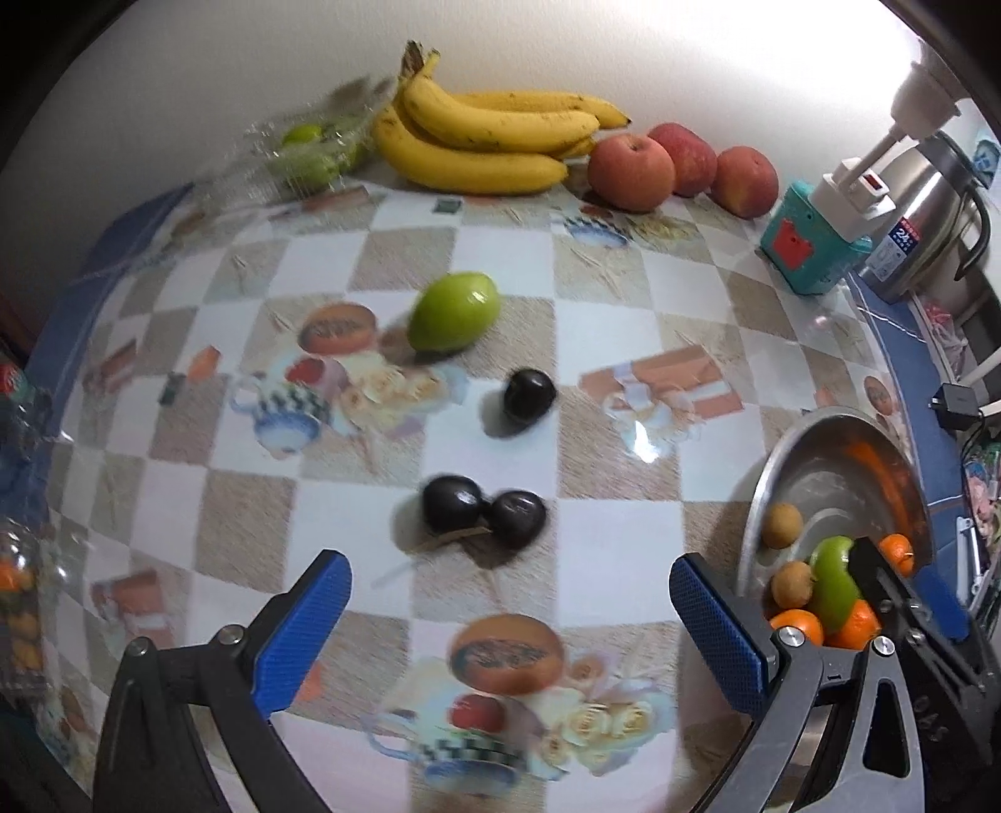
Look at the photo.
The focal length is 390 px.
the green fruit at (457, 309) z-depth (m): 0.18
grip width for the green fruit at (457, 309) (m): 0.04
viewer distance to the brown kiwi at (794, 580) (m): 0.15
